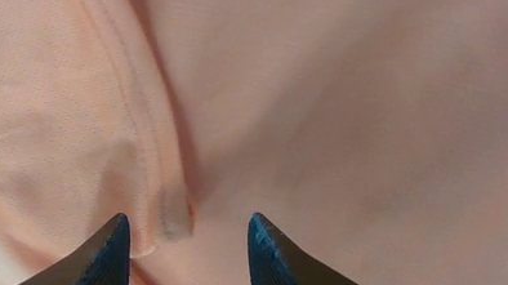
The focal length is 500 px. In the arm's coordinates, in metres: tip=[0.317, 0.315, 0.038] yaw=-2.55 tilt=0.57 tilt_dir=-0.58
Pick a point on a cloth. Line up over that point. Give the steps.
Cloth: at (351, 47)
Spot straight below the gripper: (203, 203)
Offset right in the image ≈ 0.042 m
Offset up in the image ≈ 0.052 m
Image right, in the arm's axes = (cos(yaw), sin(yaw)) = (cos(-2.55), sin(-2.55)) = (-0.830, -0.558)
Image up, in the arm's axes = (-sin(yaw), cos(yaw)) = (0.558, -0.830)
Move = offset right * image right + offset up * image up = 0.042 * (-0.830, -0.558) + 0.052 * (0.558, -0.830) = (-0.006, -0.067) m
Target = tip + move = (0.317, 0.315) + (-0.006, -0.067) = (0.311, 0.248) m
Length of the move = sqrt((-0.006)^2 + (-0.067)^2) = 0.067 m
Lined up before the move (within 0.02 m)? 0.067 >= 0.02, so no
